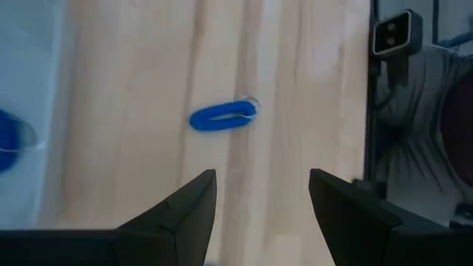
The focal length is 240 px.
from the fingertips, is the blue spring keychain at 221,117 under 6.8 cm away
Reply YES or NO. NO
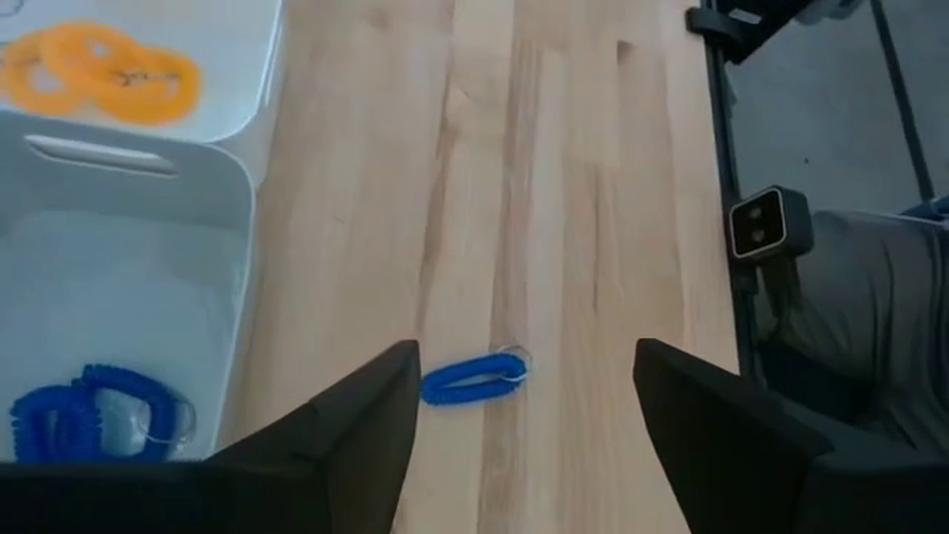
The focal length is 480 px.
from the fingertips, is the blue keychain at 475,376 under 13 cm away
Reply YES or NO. NO
